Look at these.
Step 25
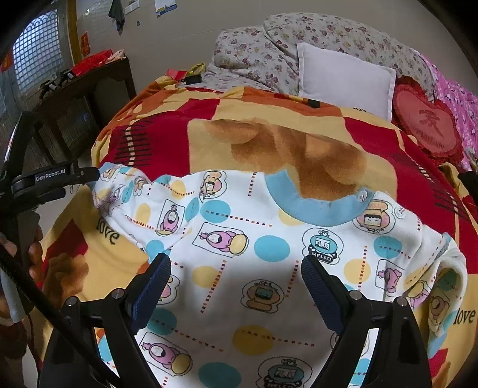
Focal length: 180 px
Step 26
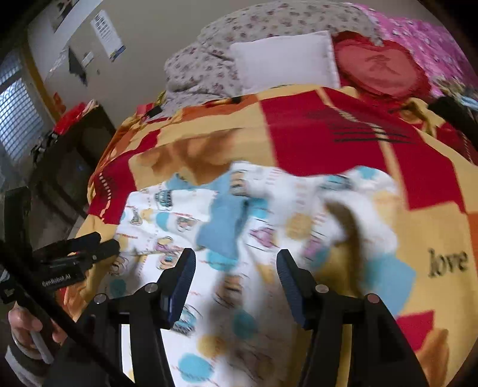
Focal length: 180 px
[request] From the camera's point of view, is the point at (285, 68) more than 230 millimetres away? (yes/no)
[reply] yes
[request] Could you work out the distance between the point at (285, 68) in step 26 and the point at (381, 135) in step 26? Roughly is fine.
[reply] 515 millimetres
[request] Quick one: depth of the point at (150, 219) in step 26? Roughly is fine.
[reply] 227 millimetres
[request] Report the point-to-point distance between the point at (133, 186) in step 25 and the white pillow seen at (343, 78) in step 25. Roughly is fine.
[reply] 675 millimetres
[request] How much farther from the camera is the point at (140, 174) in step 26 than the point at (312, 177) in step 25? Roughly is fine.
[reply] 111 millimetres
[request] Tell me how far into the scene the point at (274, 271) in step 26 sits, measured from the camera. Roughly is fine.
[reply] 151 millimetres
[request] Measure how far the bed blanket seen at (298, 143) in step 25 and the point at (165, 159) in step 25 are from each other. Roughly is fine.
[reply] 178 millimetres
